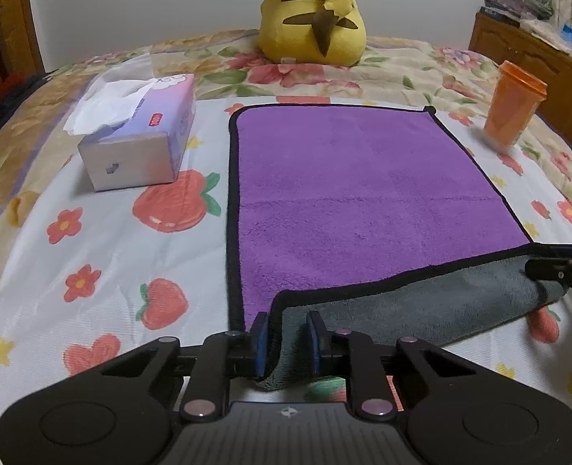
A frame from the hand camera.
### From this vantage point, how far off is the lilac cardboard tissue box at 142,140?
22.8 cm.

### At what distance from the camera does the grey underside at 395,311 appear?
17.2 cm.

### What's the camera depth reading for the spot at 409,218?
24.6 cm.

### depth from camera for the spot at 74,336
15.9 cm.

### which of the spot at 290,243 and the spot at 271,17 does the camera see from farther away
The spot at 271,17.

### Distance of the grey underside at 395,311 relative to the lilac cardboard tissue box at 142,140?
23.6 cm.

